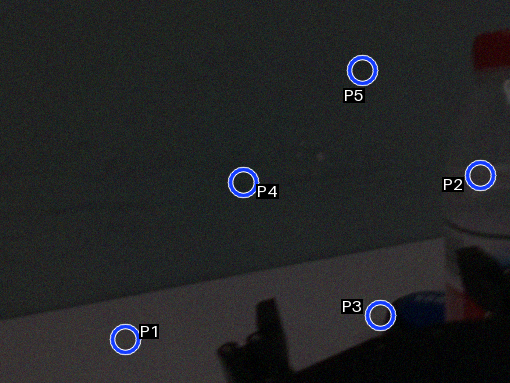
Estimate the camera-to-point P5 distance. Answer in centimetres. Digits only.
53.4
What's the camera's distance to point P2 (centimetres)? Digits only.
24.6
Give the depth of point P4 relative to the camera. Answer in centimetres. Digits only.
51.8
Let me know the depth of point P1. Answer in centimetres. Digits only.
41.5
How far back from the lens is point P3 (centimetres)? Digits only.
42.8
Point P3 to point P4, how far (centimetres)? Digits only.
19.7
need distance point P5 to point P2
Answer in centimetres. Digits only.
31.7
